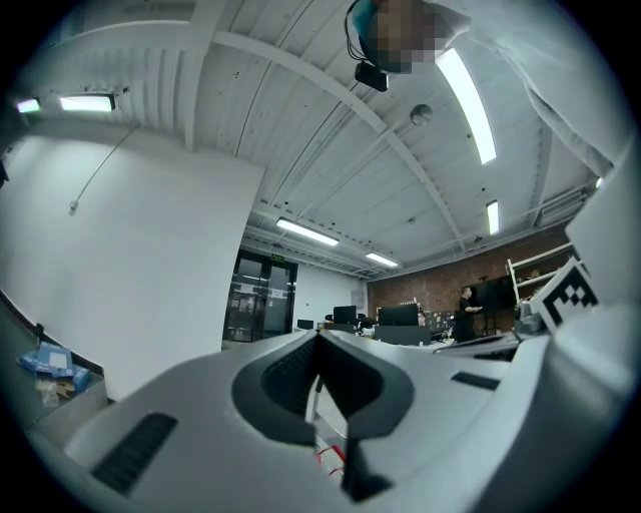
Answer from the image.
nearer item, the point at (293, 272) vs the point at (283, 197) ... The point at (283, 197).
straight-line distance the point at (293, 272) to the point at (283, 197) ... 246 centimeters.
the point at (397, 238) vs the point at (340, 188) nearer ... The point at (340, 188).
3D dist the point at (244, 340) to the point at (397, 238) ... 418 centimeters.
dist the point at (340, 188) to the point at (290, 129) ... 101 centimeters.
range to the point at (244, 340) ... 302 centimeters.
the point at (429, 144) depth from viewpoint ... 125 centimeters.
